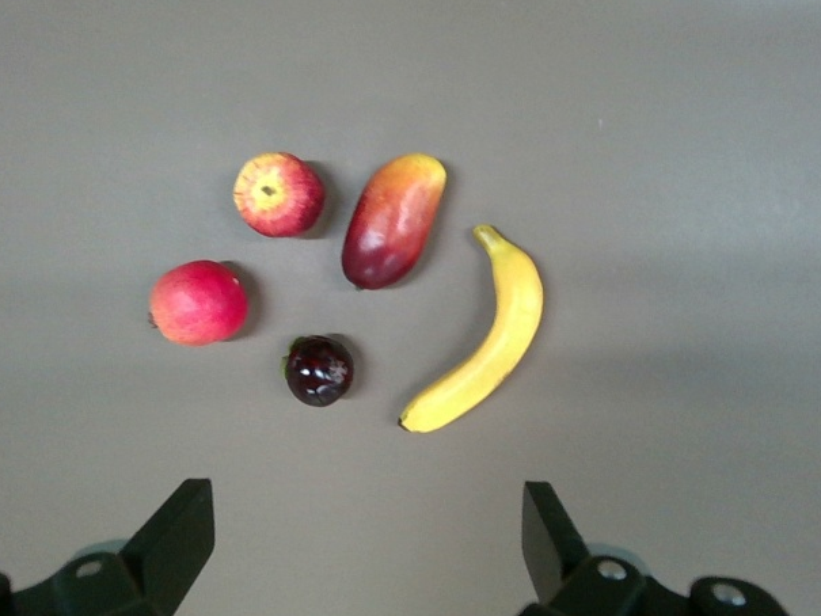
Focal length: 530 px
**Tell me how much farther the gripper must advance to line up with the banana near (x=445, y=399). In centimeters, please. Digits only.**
28.0

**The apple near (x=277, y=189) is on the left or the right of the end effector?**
left

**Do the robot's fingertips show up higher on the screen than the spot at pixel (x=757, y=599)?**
yes

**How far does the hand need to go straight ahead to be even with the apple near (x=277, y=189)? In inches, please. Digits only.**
10.4

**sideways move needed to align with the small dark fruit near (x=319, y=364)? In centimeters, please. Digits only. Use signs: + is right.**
-5.8

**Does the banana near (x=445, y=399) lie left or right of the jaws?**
right

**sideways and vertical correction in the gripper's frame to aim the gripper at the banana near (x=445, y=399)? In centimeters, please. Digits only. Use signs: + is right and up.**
4.8, -3.8

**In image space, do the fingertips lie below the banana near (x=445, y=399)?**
yes

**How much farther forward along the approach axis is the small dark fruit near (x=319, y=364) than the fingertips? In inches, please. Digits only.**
10.9

